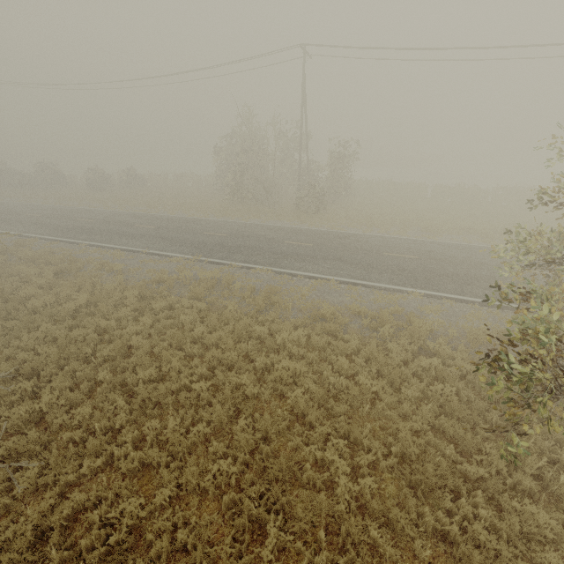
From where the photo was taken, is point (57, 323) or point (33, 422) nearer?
point (33, 422)

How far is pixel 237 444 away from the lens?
644cm

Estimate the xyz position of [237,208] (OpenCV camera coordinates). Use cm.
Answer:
(-396, -655, 2511)

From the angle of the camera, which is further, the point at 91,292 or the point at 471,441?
the point at 91,292

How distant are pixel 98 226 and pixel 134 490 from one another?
66.7ft

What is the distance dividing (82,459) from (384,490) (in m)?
6.42

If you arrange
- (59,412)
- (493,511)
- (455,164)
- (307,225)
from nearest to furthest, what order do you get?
1. (493,511)
2. (59,412)
3. (307,225)
4. (455,164)

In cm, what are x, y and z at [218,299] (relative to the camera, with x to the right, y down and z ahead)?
(-273, 74, 1220)

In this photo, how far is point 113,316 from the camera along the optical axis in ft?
35.8

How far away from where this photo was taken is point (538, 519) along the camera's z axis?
4.94 meters

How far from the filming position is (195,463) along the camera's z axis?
604 centimetres

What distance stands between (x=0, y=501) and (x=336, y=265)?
1327 cm

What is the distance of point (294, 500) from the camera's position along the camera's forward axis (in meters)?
5.58

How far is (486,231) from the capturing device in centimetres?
1833

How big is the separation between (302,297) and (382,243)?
26.3 ft

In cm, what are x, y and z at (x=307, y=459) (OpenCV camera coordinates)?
(57, 400, 635)

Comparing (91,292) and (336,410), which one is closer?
(336,410)

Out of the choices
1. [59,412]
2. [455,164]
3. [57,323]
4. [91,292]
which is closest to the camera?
[59,412]

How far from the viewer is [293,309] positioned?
449 inches

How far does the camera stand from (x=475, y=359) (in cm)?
895
